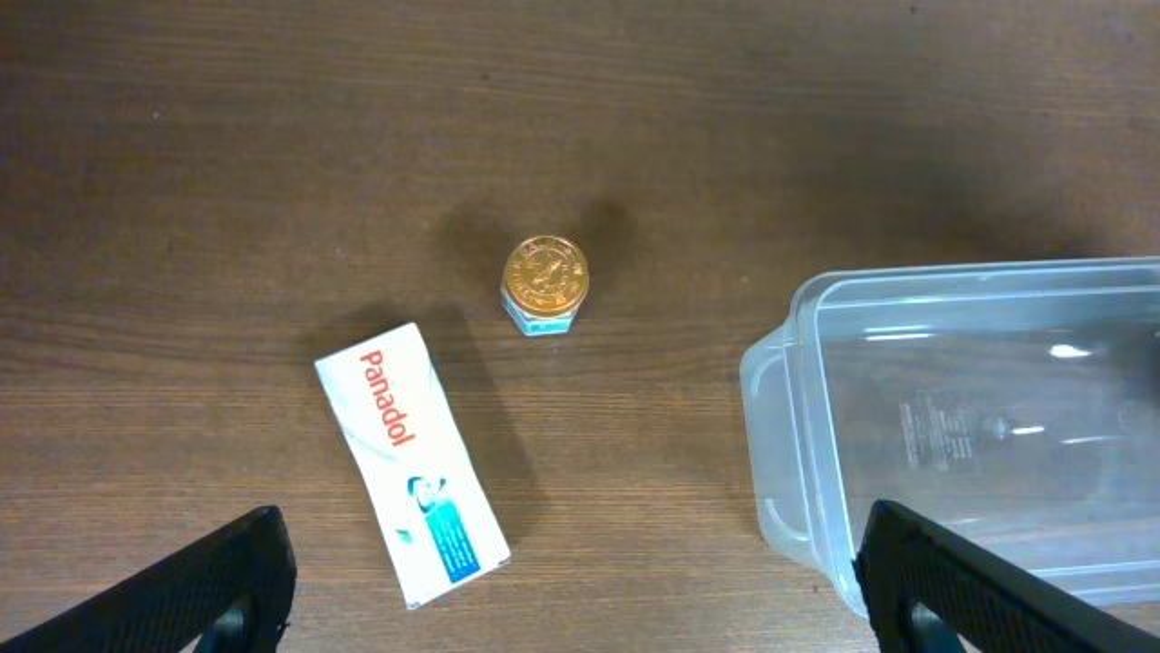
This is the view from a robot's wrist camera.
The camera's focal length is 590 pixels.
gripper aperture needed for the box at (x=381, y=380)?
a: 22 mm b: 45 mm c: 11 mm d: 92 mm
b
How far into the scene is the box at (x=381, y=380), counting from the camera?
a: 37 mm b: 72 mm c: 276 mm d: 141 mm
c
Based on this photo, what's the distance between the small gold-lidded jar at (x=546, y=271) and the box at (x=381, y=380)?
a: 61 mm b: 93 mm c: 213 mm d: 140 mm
b
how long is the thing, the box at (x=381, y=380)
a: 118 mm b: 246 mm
a
